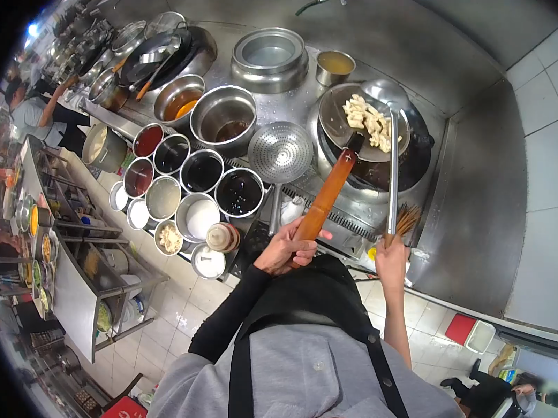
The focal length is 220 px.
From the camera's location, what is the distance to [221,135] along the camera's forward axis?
882mm

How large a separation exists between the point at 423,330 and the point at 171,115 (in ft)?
7.821

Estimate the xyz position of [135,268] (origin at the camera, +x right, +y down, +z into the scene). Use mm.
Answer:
(-1168, 460, 1391)

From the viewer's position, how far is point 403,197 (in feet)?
2.628

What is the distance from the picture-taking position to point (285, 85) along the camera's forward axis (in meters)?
0.879

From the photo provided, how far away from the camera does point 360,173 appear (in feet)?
2.276

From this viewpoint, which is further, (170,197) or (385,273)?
(170,197)

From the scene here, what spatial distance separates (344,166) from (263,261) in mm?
303

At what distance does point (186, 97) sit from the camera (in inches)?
31.24

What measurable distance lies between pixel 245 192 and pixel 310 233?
349 mm

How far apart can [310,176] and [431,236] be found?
57.6 centimetres

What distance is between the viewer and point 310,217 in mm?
461

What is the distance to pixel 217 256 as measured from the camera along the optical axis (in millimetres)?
687

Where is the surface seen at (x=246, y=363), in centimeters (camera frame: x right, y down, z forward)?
(-4.6, 18.9, 21.2)

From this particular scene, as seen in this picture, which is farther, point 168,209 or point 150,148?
point 150,148

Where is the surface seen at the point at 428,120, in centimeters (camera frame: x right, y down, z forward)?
(77.7, -48.3, 86.5)

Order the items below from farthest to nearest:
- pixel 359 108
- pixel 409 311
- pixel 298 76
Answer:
pixel 409 311 > pixel 298 76 > pixel 359 108

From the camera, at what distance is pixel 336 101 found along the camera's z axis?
0.610m

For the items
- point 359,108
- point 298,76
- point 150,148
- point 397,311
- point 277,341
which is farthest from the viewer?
point 298,76

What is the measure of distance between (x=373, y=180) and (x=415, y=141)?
0.276m

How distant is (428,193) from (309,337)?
867 mm

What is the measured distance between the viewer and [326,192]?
1.611 ft

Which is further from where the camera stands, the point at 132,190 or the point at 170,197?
the point at 132,190
